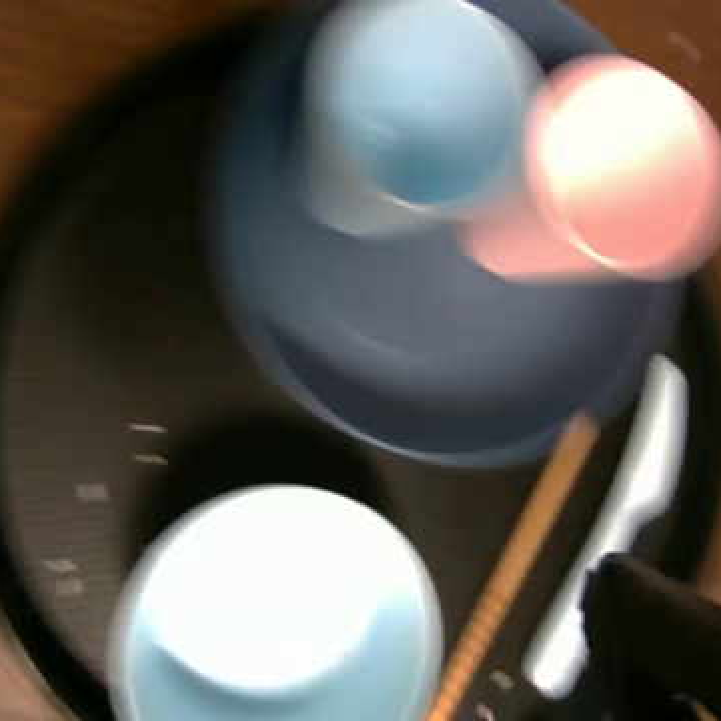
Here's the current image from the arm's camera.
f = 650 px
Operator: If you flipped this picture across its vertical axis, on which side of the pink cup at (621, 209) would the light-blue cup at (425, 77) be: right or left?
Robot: right
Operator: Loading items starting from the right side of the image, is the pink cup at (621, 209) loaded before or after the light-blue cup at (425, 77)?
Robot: before
